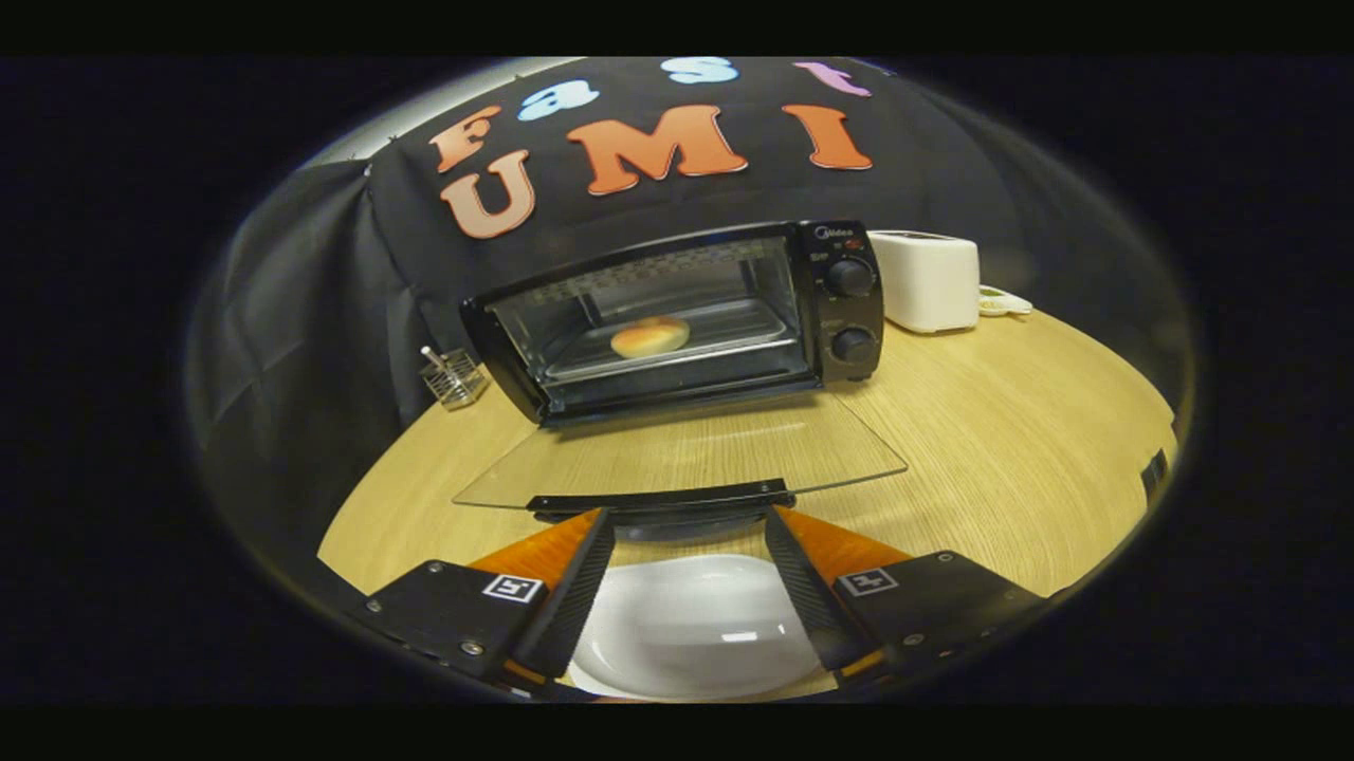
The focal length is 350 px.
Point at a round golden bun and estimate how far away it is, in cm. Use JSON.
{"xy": [650, 336], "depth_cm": 31.8}
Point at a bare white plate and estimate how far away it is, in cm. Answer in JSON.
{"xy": [693, 629], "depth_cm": 14.8}
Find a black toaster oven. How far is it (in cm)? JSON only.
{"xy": [841, 307], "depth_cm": 24.3}
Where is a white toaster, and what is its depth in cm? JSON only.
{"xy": [931, 280], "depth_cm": 29.8}
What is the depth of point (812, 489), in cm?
21.6
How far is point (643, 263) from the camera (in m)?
0.25
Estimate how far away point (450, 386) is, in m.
0.52
